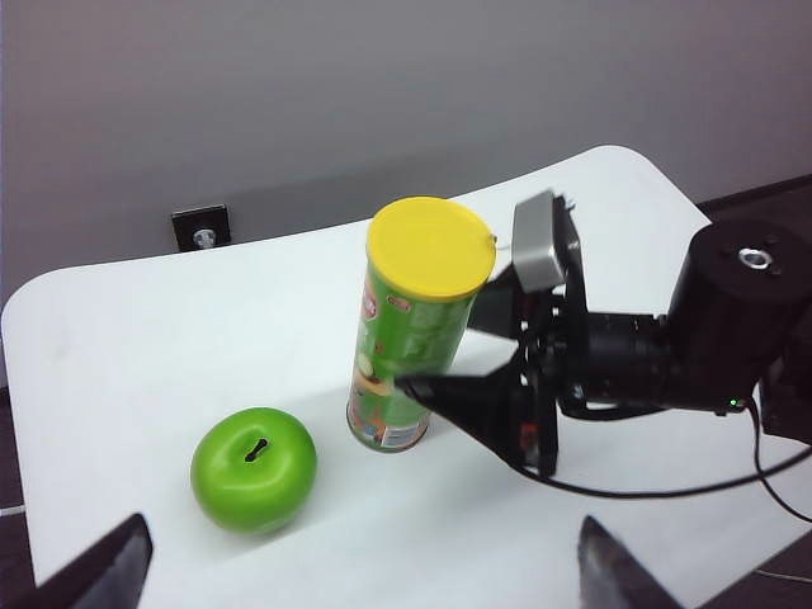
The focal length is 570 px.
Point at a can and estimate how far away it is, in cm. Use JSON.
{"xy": [409, 317], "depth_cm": 30.4}
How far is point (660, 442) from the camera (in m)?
0.497
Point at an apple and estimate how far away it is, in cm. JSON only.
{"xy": [254, 466], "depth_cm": 36.7}
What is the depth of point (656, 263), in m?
0.635
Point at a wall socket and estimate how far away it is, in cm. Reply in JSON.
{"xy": [202, 229], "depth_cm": 100.3}
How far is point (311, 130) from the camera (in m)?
0.940
